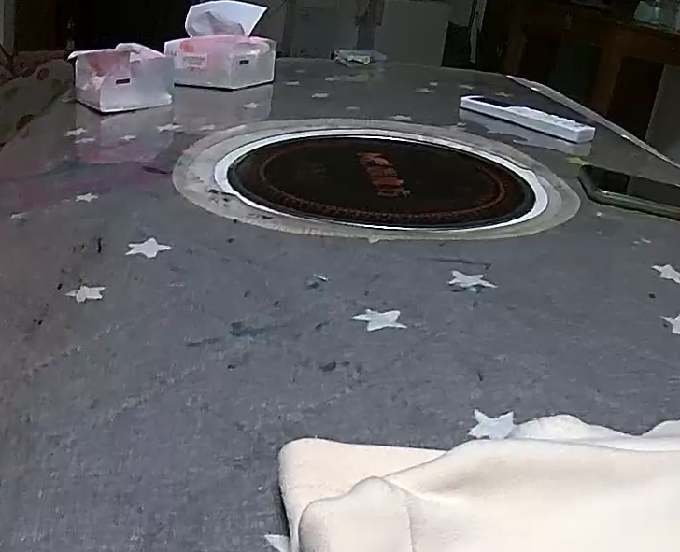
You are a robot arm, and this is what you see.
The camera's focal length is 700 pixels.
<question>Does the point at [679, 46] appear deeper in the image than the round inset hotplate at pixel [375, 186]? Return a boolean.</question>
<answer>true</answer>
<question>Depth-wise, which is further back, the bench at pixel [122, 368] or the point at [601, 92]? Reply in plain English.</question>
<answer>Farther: the point at [601, 92]</answer>
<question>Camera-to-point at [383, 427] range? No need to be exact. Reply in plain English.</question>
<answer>It's 0.25 meters away.</answer>
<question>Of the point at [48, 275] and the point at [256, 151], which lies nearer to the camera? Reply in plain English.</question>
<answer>That's the point at [48, 275].</answer>
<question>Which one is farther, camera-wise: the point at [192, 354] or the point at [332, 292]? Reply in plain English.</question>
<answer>The point at [332, 292], I'd say.</answer>
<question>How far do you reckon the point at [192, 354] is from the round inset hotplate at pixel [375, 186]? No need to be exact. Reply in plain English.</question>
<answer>I'd say 0.27 meters.</answer>
